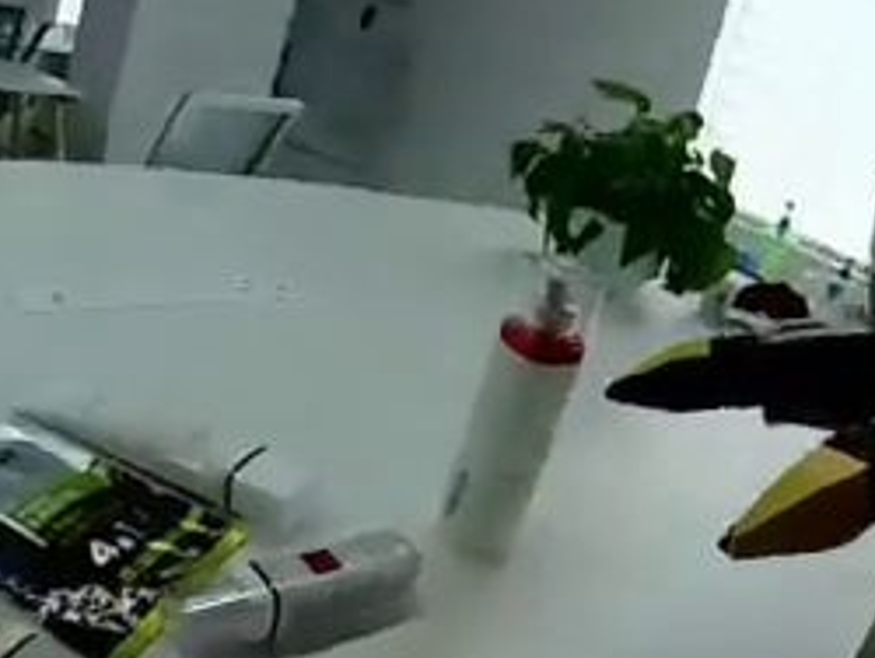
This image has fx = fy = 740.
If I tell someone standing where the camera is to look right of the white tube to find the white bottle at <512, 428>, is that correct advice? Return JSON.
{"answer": "yes"}
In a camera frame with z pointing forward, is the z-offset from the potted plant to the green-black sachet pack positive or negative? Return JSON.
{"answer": "negative"}
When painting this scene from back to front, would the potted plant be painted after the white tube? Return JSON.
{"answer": "no"}
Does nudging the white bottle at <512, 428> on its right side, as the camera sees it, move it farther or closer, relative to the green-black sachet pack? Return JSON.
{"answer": "closer"}
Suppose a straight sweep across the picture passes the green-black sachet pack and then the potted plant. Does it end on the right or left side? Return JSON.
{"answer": "right"}
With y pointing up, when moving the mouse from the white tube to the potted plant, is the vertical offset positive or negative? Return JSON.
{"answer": "positive"}
